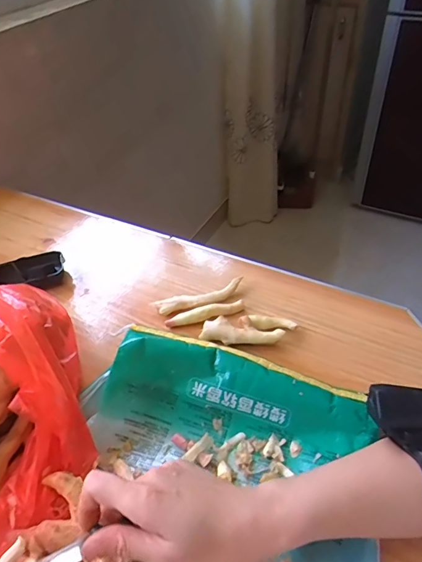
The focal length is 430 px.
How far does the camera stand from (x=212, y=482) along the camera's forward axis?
13.15 inches

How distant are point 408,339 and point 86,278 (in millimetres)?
429

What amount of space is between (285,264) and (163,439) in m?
1.729

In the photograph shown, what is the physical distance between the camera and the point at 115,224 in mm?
685

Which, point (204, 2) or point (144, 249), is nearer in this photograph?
point (144, 249)

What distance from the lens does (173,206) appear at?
1.839 m

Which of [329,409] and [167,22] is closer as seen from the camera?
[329,409]

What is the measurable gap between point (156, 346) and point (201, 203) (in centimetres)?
147.2

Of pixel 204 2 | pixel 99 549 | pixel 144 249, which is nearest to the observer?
pixel 99 549

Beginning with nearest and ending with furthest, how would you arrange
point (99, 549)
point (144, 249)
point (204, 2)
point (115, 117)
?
point (99, 549) → point (144, 249) → point (204, 2) → point (115, 117)

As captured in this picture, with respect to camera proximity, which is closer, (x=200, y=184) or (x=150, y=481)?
(x=150, y=481)

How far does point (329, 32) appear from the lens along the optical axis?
1.545 metres

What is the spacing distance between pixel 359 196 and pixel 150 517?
2041mm

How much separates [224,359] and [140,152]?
1.380m

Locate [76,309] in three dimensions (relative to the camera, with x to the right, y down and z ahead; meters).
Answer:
(-0.178, 0.037, 0.563)

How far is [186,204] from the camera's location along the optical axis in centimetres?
185.6

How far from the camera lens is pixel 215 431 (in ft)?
1.406

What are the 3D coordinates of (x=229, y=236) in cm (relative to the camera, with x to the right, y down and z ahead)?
(8.5, -20.7, 198.7)

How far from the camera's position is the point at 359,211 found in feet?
6.765

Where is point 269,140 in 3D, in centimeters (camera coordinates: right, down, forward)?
(23.7, -56.6, 170.5)

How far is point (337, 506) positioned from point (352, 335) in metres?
0.229

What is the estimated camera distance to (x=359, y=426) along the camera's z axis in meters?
0.409

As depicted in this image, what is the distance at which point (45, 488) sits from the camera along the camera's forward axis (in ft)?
1.253
